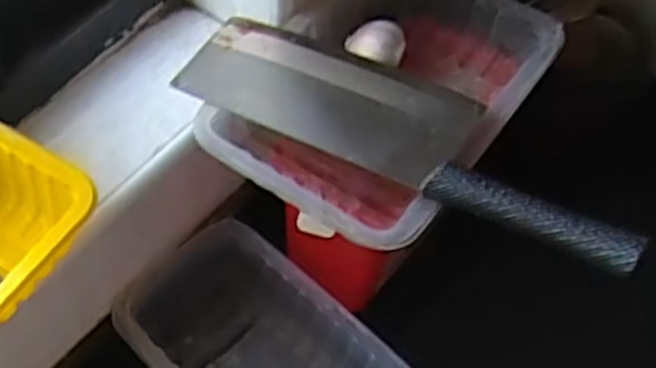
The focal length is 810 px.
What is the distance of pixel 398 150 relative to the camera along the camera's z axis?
0.487m

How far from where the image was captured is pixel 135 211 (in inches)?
20.94

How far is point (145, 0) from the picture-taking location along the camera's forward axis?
0.586 m

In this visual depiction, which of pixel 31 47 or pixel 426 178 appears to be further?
pixel 31 47

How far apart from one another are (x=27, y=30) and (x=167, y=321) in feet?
0.763

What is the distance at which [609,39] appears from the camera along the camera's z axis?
0.707 meters

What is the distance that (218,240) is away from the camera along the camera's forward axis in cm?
60.8

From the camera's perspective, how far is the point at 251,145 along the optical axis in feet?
1.776

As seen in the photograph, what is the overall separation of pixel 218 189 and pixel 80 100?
12.9 centimetres

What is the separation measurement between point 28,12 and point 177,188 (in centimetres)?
15.8

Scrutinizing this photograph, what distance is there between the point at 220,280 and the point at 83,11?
0.223m

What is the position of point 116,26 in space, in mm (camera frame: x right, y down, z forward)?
(-152, -114, 575)

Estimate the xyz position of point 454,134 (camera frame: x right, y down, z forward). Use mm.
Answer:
(72, -28, 501)

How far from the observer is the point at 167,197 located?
1.857 ft

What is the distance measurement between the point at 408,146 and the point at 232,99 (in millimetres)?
113

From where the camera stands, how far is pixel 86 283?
52.9 cm

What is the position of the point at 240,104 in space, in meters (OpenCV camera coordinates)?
(-0.056, -0.050, 0.514)

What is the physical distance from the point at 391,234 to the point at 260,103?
0.120m

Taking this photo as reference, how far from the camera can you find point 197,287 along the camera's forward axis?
0.605 metres
